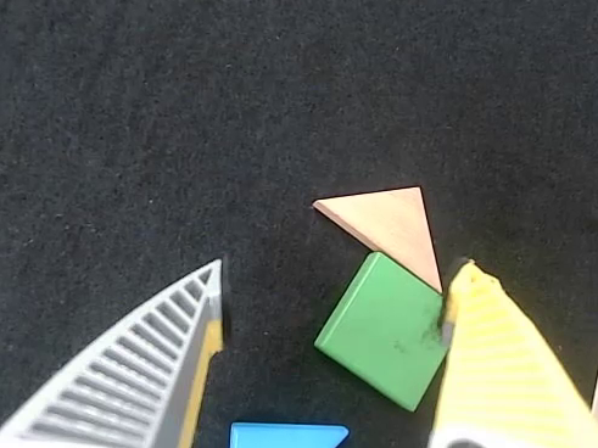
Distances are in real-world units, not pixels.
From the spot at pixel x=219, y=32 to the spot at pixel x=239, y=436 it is 0.13 m.
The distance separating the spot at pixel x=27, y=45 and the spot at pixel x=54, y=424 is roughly 0.13 m.
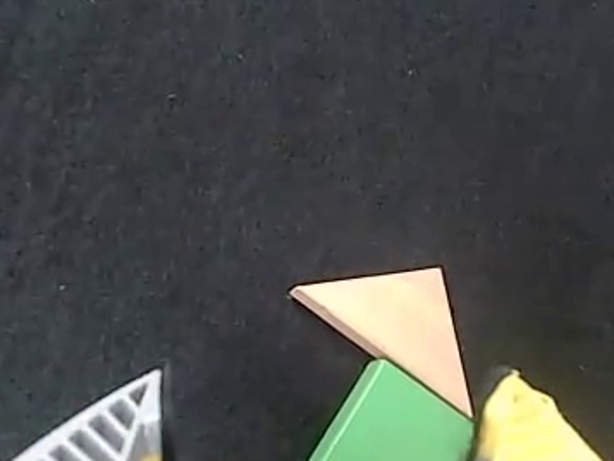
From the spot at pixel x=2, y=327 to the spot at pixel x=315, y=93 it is 0.09 m.
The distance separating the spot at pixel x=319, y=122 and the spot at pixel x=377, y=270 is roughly 0.04 m.
